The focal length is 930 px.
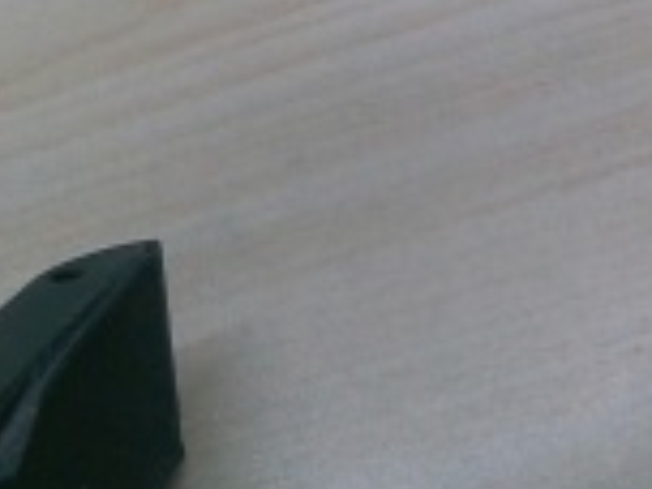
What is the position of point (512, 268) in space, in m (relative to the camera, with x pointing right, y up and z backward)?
(0.024, -0.003, -0.117)

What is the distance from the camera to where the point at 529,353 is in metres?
0.112

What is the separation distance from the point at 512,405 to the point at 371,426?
1.7 cm

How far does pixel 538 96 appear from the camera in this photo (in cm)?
12.9

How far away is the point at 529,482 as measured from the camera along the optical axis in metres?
0.104

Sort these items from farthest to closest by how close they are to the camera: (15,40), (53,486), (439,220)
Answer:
(15,40) > (439,220) > (53,486)

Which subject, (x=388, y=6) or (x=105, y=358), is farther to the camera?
(x=388, y=6)

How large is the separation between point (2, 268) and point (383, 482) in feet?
0.186

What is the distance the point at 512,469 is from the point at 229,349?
1.46 inches

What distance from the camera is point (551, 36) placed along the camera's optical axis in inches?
5.28

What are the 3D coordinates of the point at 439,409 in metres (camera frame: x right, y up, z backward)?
(0.014, -0.020, -0.110)

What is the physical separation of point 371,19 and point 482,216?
0.122 ft

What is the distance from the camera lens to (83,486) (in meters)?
0.076

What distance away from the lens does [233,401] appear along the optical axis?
113mm

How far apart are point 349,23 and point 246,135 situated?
0.024 metres

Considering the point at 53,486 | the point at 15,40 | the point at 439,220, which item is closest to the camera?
the point at 53,486

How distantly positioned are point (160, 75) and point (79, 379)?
0.234 ft

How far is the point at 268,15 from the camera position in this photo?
14.1 centimetres

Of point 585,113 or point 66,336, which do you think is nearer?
point 66,336

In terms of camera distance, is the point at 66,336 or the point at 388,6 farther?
the point at 388,6

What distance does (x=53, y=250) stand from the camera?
126 mm

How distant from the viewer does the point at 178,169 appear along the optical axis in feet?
0.425

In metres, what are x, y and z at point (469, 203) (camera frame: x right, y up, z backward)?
(0.019, 0.005, -0.122)
